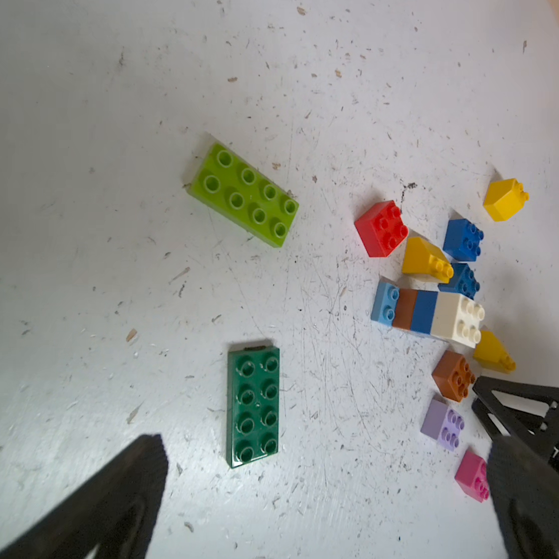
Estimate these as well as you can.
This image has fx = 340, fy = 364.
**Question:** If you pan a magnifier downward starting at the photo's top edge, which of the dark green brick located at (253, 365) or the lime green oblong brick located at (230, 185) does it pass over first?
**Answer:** the lime green oblong brick

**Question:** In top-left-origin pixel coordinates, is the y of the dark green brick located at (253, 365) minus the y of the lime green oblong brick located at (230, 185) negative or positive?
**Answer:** positive

